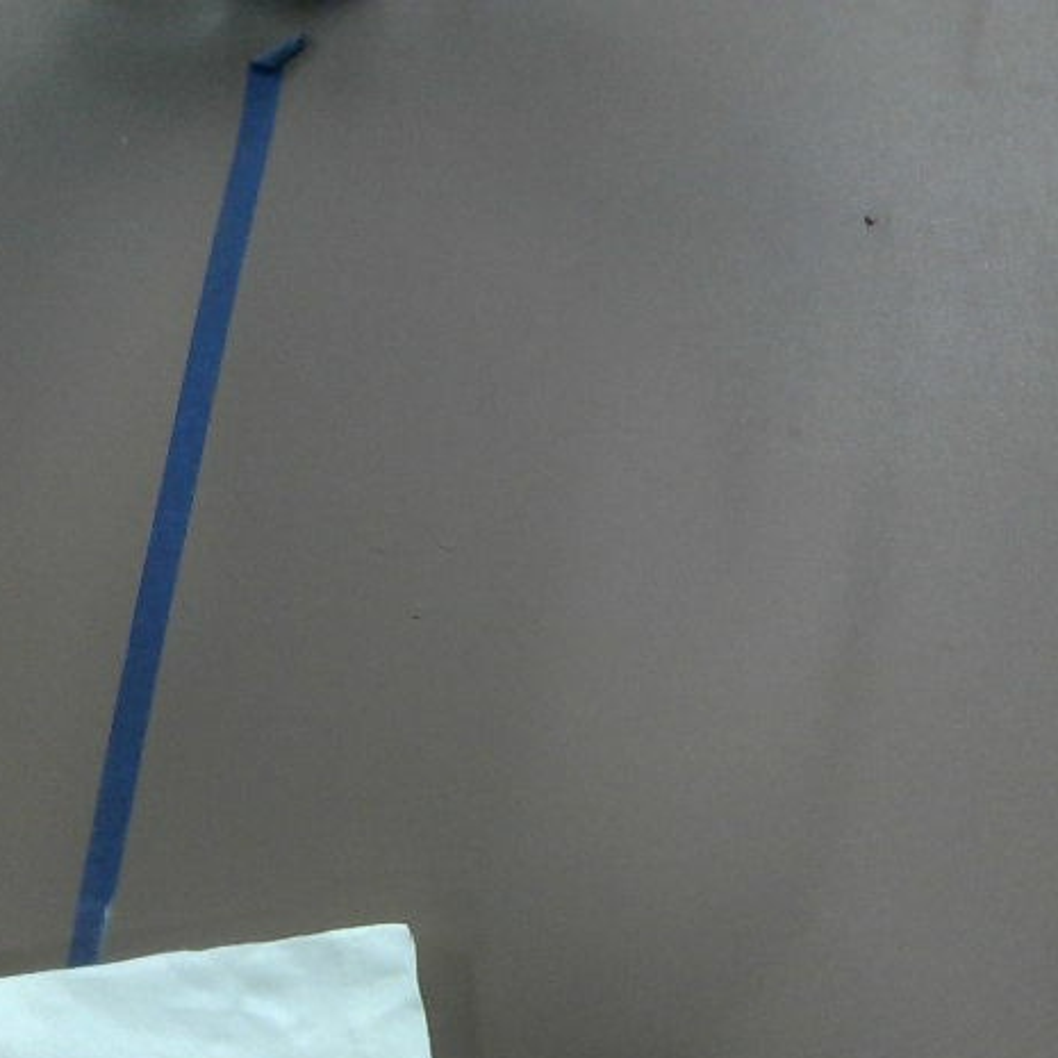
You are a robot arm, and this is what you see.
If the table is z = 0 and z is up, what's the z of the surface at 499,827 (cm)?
It's 0.0 cm up.
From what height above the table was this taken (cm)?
The camera is at 30.0 cm.
